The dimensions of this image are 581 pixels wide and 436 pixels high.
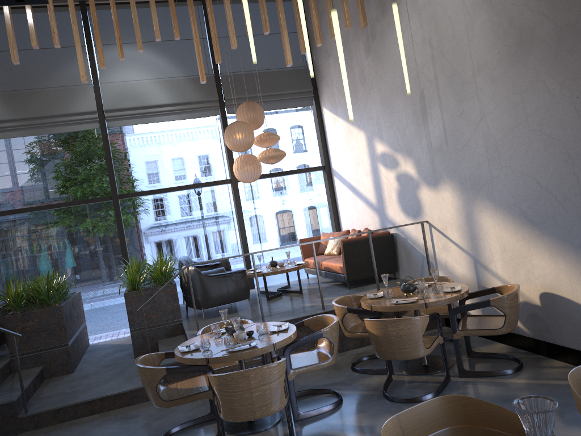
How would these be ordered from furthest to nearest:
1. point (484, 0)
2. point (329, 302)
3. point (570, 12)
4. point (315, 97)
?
point (315, 97), point (329, 302), point (484, 0), point (570, 12)

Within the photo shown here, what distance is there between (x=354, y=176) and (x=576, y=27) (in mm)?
4798

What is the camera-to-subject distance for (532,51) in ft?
14.6

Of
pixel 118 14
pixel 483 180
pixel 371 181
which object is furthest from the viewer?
pixel 118 14

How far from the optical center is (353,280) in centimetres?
731

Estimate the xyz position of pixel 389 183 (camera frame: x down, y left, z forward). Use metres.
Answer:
(-0.51, -1.46, 7.42)

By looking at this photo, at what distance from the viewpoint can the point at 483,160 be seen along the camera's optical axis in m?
5.32

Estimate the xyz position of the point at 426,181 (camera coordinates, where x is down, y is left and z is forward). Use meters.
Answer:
(-0.46, -1.75, 6.44)

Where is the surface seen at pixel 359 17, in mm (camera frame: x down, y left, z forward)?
(-2759, -948, 6922)

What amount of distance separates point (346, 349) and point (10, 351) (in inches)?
168

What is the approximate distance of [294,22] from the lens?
9539mm

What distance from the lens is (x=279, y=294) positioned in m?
7.75

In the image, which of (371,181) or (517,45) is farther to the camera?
(371,181)

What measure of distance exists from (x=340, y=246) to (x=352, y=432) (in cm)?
482

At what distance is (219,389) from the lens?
3535 millimetres

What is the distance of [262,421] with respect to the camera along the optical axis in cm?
442

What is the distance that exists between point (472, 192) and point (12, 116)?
7116 millimetres

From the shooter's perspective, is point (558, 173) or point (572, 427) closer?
point (572, 427)

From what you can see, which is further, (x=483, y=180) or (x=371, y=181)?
(x=371, y=181)

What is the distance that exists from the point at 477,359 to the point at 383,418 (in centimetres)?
155

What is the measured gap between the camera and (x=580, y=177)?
4.18 m

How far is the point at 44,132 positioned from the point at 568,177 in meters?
7.65

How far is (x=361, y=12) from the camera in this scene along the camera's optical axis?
6852 mm
